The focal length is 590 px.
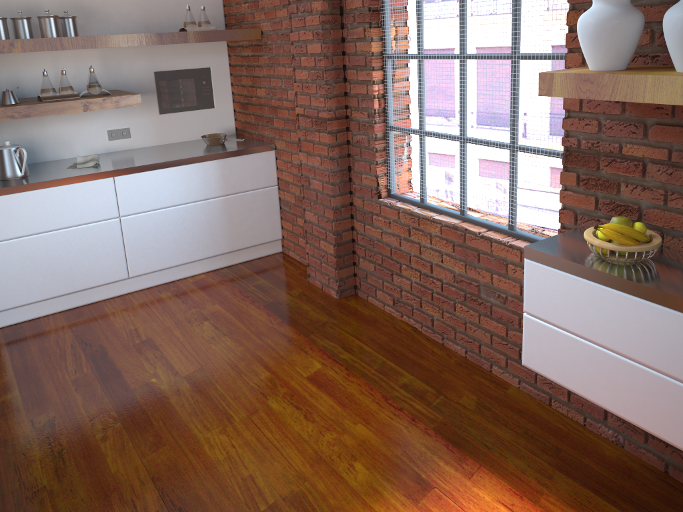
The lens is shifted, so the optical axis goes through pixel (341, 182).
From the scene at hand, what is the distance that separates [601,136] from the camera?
7.05ft

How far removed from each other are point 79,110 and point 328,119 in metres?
1.58

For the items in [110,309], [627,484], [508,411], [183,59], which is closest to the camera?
[627,484]

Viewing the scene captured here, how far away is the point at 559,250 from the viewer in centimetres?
204

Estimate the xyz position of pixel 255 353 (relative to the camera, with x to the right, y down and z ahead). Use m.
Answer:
(-0.46, 0.92, 3.15)

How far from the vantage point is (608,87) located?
1713mm

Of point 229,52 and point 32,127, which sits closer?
point 32,127

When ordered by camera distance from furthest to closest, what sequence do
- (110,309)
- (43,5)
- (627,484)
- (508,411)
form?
(43,5)
(110,309)
(508,411)
(627,484)

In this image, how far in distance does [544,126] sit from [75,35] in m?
4.63

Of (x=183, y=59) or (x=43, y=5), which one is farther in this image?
(x=183, y=59)

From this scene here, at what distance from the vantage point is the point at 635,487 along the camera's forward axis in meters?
2.11

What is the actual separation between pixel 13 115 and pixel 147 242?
114 cm

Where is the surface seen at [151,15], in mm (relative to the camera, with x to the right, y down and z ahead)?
(-1440, -1260, 4437)

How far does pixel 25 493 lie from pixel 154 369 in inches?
34.3

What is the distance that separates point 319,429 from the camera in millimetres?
2511

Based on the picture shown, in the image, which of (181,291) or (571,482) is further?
(181,291)

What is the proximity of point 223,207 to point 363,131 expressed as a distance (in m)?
1.39

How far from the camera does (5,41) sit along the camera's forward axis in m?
3.39

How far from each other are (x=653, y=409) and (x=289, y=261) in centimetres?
296

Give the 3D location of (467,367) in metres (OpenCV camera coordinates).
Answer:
(0.63, 0.92, 2.91)

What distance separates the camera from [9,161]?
3.65 metres

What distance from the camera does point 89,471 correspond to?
234 cm

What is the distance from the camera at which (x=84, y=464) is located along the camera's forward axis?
93.7 inches
